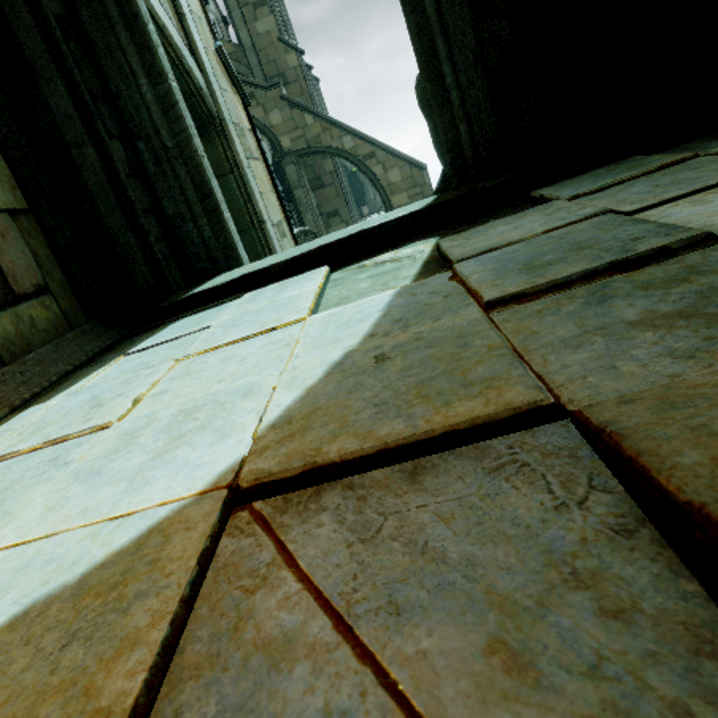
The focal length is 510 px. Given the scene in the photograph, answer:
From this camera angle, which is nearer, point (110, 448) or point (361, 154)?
point (110, 448)

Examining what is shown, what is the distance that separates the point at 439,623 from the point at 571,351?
0.88 meters

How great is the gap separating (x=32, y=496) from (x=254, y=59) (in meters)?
28.4

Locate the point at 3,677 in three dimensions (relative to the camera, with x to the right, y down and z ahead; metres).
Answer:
(-0.65, 0.58, 0.91)

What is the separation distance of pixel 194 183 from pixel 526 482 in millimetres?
5163

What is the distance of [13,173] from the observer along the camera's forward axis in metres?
4.01

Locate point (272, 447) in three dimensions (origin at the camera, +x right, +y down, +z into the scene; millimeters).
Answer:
(-239, 237, 1372)

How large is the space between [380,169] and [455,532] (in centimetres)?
2376

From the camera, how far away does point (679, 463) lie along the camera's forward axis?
0.78 metres

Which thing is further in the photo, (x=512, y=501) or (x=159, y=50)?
(x=159, y=50)

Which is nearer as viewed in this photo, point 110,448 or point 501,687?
point 501,687

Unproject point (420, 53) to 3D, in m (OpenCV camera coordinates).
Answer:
(0.57, -2.93, 4.80)

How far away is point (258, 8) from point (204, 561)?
29.6 m

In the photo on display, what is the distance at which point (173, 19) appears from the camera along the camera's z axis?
750 centimetres

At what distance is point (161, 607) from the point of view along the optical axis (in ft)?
3.11

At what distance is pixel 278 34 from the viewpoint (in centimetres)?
2467

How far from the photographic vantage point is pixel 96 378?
131 inches

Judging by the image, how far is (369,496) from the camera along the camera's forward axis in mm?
1115

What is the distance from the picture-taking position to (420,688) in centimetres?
69

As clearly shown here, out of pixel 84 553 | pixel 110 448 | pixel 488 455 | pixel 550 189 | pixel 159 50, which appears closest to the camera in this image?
pixel 488 455

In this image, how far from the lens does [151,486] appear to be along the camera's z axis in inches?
56.5

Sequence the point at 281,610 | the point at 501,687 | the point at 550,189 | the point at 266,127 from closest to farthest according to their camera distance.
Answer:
the point at 501,687, the point at 281,610, the point at 550,189, the point at 266,127

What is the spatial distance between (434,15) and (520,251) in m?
3.34
